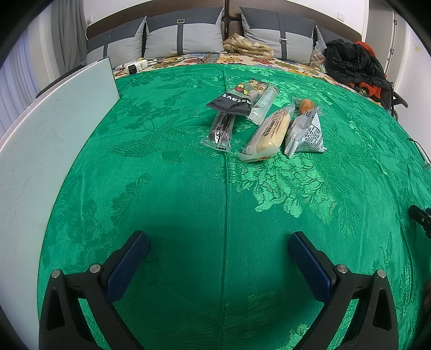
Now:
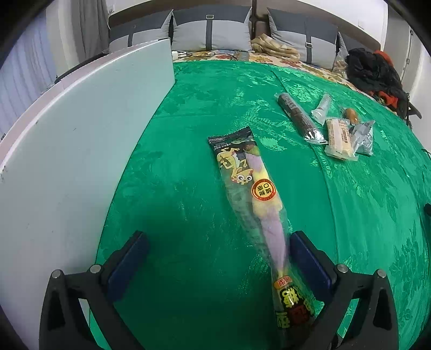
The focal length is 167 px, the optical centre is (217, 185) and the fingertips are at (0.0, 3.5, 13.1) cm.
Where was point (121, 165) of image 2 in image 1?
[56, 190]
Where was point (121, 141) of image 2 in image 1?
[53, 170]
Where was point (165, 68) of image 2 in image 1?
[107, 87]
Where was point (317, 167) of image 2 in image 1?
[223, 178]
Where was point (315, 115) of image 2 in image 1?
[251, 115]
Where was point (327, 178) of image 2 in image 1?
[232, 190]
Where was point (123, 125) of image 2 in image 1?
[54, 156]
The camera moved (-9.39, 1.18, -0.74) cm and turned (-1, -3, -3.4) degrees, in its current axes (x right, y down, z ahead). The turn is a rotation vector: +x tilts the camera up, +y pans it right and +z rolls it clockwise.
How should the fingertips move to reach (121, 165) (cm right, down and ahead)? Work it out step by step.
Match in image 1: (56, 190)
Lens distortion: too large to triangulate
Depth ≈ 15.0 cm
Right of the camera ≈ -9.8 cm
Down from the camera ≈ -2.0 cm
From the fingertips = (right, down, depth) - fingertips = (-9.8, -2.0, 15.0) - (0.0, 3.5, 13.1) = (-9.8, -5.5, 1.9) cm
Between the fingers? no
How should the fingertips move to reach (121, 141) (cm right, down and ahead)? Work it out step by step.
Match in image 1: (53, 170)
Lens distortion: too large to triangulate
Depth ≈ 14.4 cm
Right of the camera ≈ -9.7 cm
Down from the camera ≈ -4.5 cm
From the fingertips = (right, down, depth) - fingertips = (-9.7, -4.5, 14.4) - (0.0, 3.5, 13.1) = (-9.7, -8.0, 1.3) cm
Between the fingers? no
